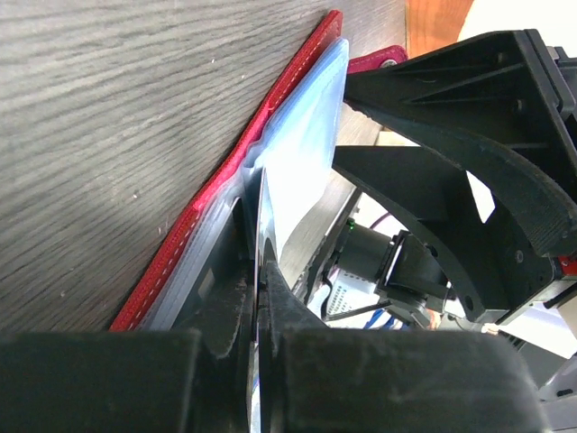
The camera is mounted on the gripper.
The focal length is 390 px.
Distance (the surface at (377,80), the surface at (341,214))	315mm
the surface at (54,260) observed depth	65mm
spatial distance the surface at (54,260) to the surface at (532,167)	144mm
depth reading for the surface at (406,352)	34mm
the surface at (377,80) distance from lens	184mm
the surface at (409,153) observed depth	235mm
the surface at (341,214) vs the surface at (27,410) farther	the surface at (341,214)
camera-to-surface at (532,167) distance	137mm
